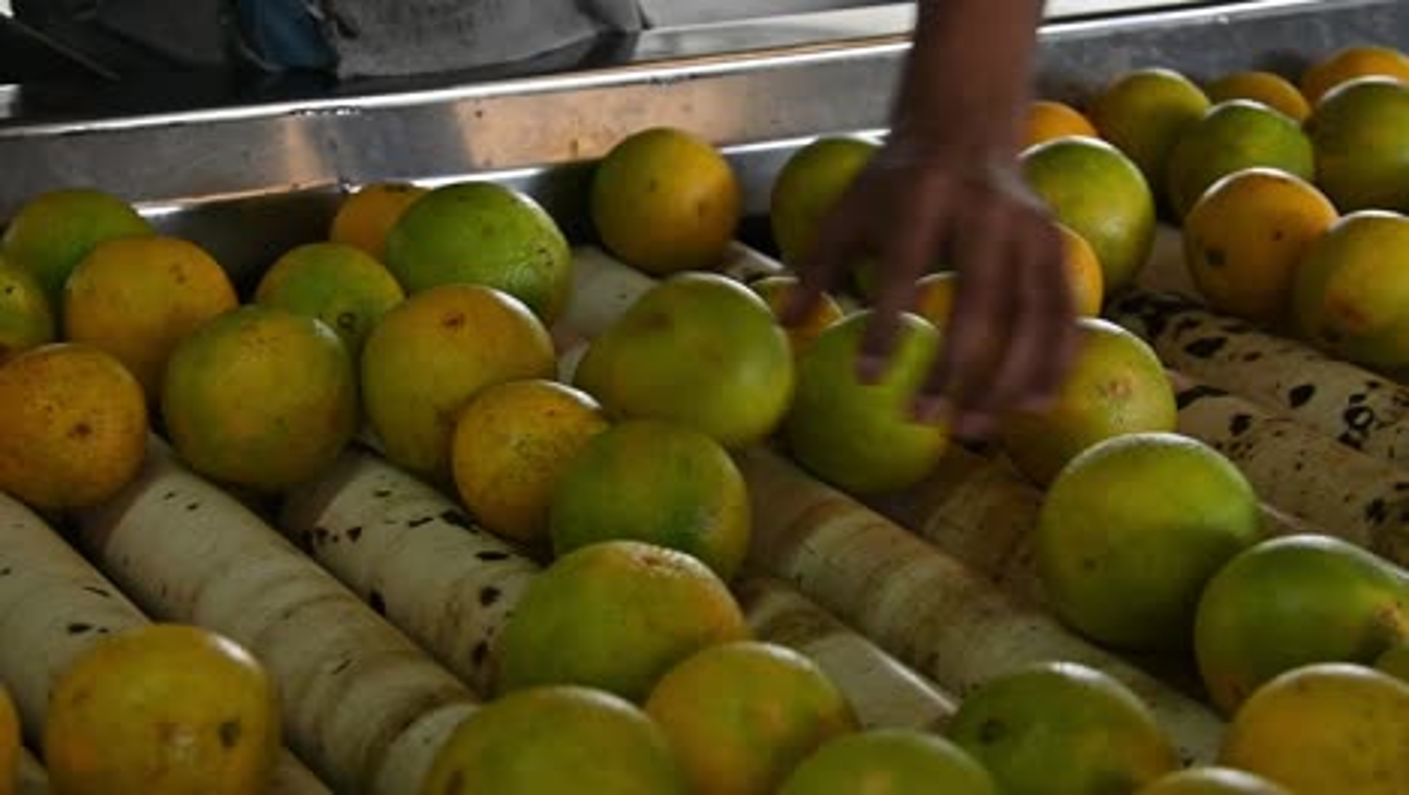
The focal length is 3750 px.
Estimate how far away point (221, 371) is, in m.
1.40
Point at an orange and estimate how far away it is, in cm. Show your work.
Position in the image: (615, 618)
Endpoints: (501, 645), (730, 594)
Span in the image = √((730 - 501)² + (645 - 594)²) = 235 px
Physical span ≈ 7.6 cm
Depth = focal length · physical span / span in the image = 3750 · 7.6 / 235 = 121.3 cm
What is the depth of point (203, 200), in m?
1.61
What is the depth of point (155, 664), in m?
1.17
